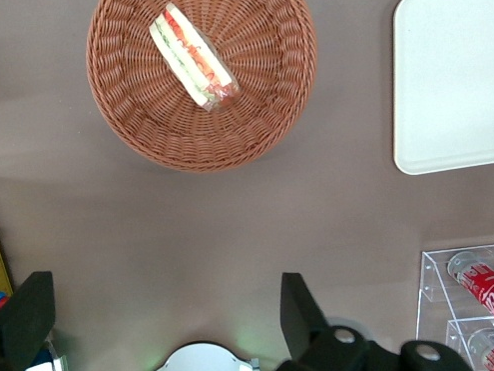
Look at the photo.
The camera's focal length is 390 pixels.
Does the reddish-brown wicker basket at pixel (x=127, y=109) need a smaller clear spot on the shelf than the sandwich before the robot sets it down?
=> no
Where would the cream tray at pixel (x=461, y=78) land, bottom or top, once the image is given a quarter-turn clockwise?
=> bottom
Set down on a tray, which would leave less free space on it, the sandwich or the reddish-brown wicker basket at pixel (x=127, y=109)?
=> the reddish-brown wicker basket
